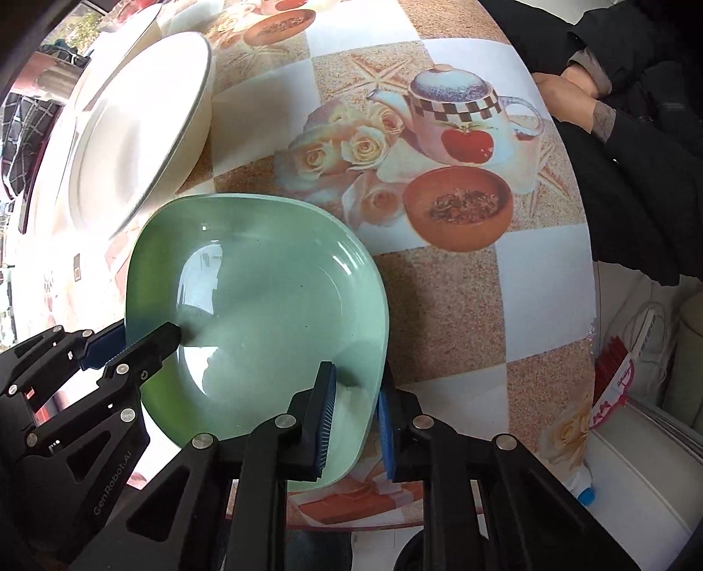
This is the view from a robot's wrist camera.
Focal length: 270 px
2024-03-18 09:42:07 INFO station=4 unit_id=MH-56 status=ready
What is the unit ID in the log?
MH-56

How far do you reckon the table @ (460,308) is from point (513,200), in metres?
0.067m

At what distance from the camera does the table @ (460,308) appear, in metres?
0.130m

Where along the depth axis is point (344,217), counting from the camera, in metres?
0.133m

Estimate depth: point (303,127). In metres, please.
0.132m

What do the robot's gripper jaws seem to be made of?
Metal

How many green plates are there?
Just one

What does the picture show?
Black gripper jaws hold a green dish over a table with a patterned covering, with white dishes to the left and a person in dark clothes sitting nearby.

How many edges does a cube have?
12 edges

